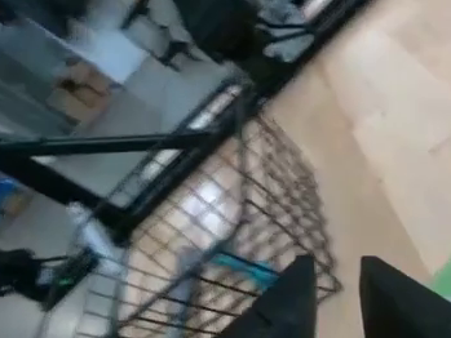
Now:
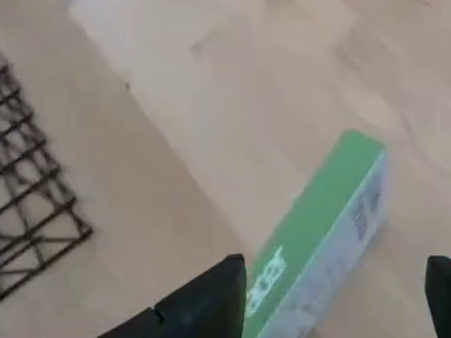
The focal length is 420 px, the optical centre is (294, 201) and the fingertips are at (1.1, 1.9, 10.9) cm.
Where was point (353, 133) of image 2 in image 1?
out of view
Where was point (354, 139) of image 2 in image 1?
out of view
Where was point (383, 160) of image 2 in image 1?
out of view
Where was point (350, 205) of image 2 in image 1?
out of view
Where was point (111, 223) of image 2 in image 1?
[353, 283]
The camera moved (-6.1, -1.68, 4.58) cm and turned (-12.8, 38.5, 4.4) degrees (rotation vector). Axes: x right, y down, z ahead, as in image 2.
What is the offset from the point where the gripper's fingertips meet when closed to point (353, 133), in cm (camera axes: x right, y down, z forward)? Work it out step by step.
Match in image 1: out of view, so can't triangulate
Depth by eye ≈ 14.2 cm
Right of the camera = (x - centre x) * depth / focal length = (353 - 294) * 14.2 / 420 = 2.0 cm
Down from the camera = (y - centre y) * depth / focal length = (133 - 201) * 14.2 / 420 = -2.3 cm
From the fingertips = (right, down, depth) - fingertips = (2.0, -2.3, 14.2) - (1.1, 1.9, 10.9) = (0.9, -4.2, 3.3) cm
Would the fingertips close on that exact spot? no
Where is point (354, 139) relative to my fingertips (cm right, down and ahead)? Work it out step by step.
Match in image 1: out of view, so can't triangulate
Depth by eye ≈ 14.2 cm
Right of the camera = (x - centre x) * depth / focal length = (354 - 294) * 14.2 / 420 = 2.0 cm
Down from the camera = (y - centre y) * depth / focal length = (139 - 201) * 14.2 / 420 = -2.1 cm
From the fingertips = (right, down, depth) - fingertips = (2.0, -2.1, 14.2) - (1.1, 1.9, 10.9) = (0.9, -4.0, 3.3) cm
Would the fingertips close on that exact spot? no
